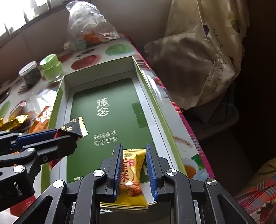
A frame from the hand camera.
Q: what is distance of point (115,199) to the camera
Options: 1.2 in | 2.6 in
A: 2.6 in
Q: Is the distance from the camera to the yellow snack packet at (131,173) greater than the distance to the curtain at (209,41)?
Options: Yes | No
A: No
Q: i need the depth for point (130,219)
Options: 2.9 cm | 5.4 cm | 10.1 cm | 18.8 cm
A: 10.1 cm
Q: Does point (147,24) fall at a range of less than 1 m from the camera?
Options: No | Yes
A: Yes
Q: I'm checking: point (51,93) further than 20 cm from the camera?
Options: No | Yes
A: Yes
